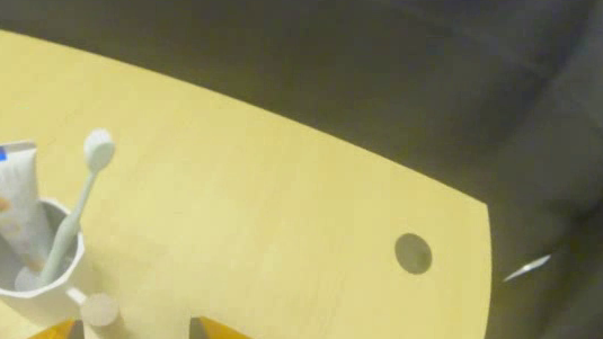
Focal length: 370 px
What is the distance between the camera and pixel x=292, y=258 in mm? Digits only.
Answer: 332
What's the range from the camera to pixel x=445, y=160 in mm? Digits only.
Answer: 519
what is distance between pixel x=292, y=258 and pixel x=160, y=105
Report lengths in mm. Digits only.
Answer: 253
Which is at less depth: pixel x=432, y=94 or pixel x=292, y=190?
Answer: pixel x=292, y=190
camera to pixel x=160, y=105 distance pls
Report lengths in mm. Digits only.
Answer: 416
Along the viewing direction, how far away is pixel x=12, y=68 in mm? Digits only.
Answer: 379
